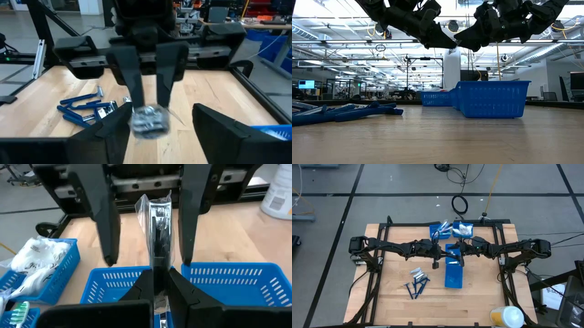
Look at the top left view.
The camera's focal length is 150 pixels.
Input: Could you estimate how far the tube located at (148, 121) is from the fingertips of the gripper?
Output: About 13 mm
